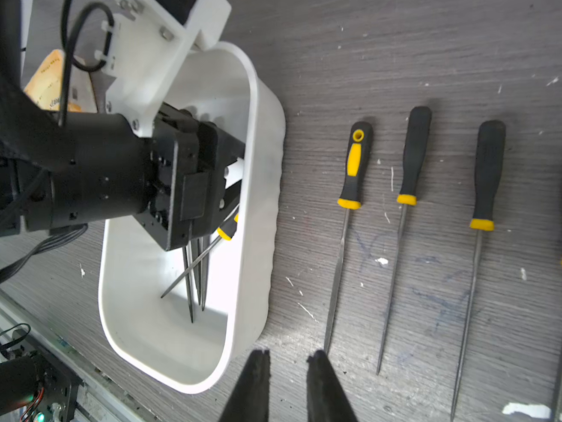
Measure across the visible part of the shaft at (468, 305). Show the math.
Real size ≈ 11.4 cm
Opposite edges: (452, 421), (480, 230)
Size in pixels = √((480 − 452)² + (421 − 230)²) = 193 px
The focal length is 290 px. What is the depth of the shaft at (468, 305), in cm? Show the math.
Depth = focal length × real size ÷ size in pixels = 290 × 11.4 ÷ 193 = 17.1 cm
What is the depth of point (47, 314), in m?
0.460
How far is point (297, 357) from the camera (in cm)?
23.8
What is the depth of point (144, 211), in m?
0.173
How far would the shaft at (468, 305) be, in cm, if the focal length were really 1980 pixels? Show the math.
Depth = focal length × real size ÷ size in pixels = 1980 × 11.4 ÷ 193 = 117.0 cm
